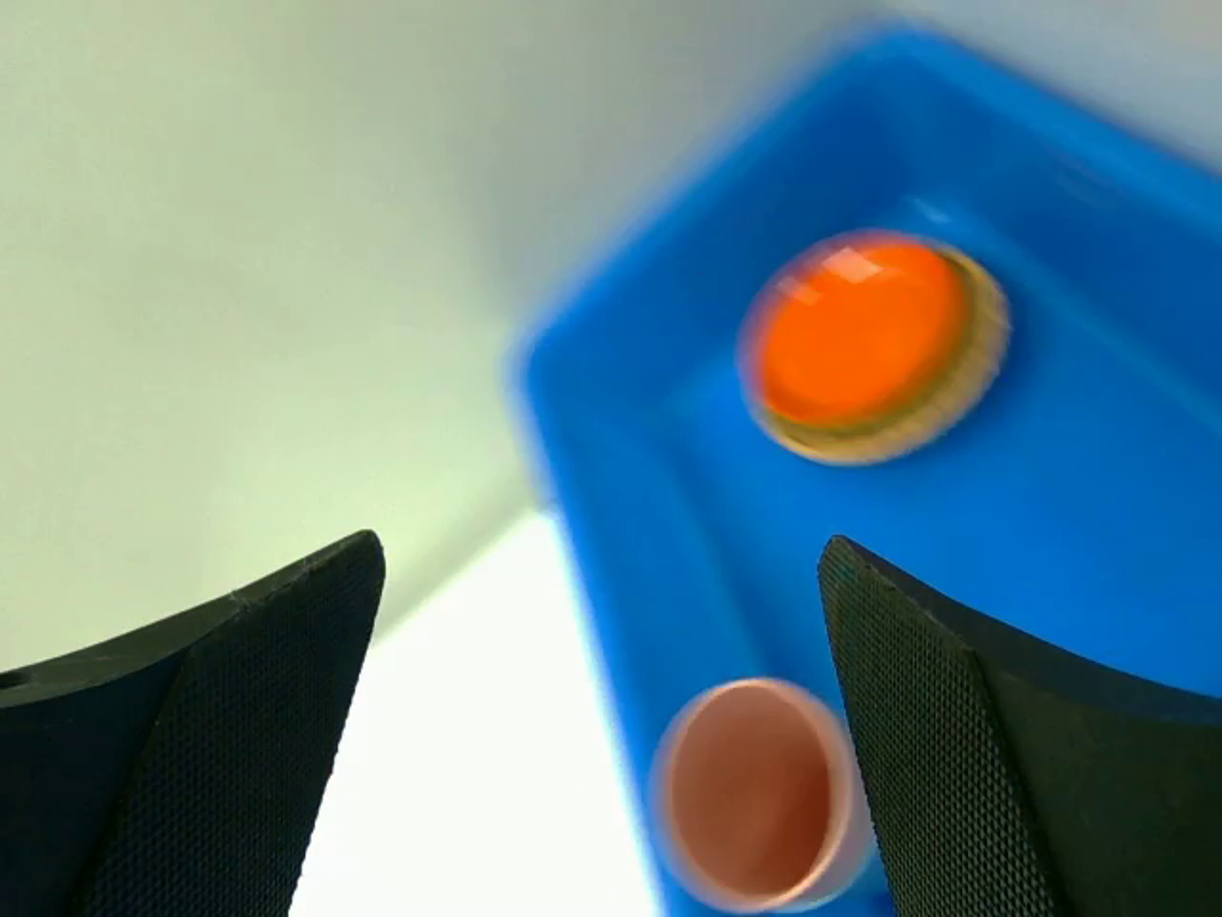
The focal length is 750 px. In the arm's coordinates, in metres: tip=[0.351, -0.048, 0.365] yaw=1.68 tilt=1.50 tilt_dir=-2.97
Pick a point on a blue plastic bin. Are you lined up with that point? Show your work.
Blue plastic bin: pixel (1062, 511)
Going straight down, the gripper lands at: (1052, 805)
Gap right in the image ≈ 0.050 m
Gap up in the image ≈ 0.150 m
Image right, in the arm's axes = (cos(yaw), sin(yaw)) = (cos(1.68), sin(1.68)) = (-0.109, 0.994)
Image up, in the arm's axes = (-sin(yaw), cos(yaw)) = (-0.994, -0.109)
Move = gap right * image right + gap up * image up = 0.050 * (-0.109, 0.994) + 0.150 * (-0.994, -0.109) = (-0.155, 0.033) m
Target = tip + move = (0.351, -0.048) + (-0.155, 0.033) = (0.196, -0.015) m
Distance to move = sqrt((-0.155)^2 + 0.033^2) = 0.158 m
Lined up (within 0.02 m)? 0.158 >= 0.02, so no
